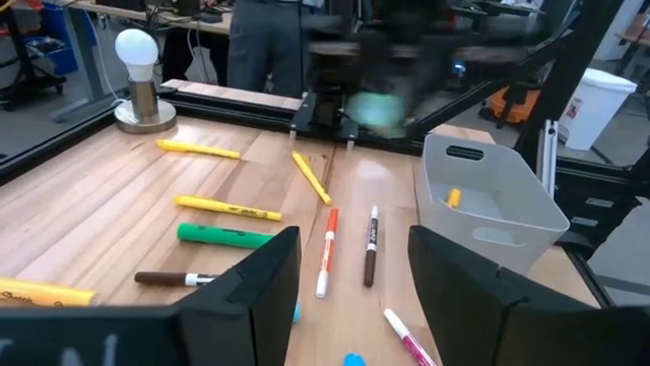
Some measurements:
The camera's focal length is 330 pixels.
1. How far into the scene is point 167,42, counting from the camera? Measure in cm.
206.5
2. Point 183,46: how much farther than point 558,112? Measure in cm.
153.2
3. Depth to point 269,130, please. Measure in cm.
62.9
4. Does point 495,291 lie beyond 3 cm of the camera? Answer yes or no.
yes
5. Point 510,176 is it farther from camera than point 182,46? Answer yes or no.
no
